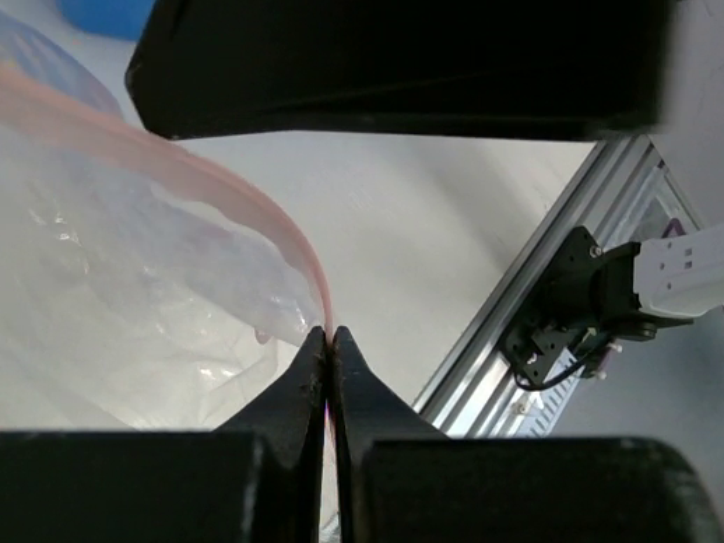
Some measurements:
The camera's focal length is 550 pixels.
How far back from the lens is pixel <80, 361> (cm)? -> About 37.6 centimeters.
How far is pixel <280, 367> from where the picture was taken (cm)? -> Roughly 45.5 centimeters from the viewpoint.
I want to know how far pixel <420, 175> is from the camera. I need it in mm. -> 556 millimeters, roughly.
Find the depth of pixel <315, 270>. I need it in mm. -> Roughly 482 millimeters.
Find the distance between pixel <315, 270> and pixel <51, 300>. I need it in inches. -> They're about 8.2 inches apart.
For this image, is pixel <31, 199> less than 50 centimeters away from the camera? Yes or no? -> yes
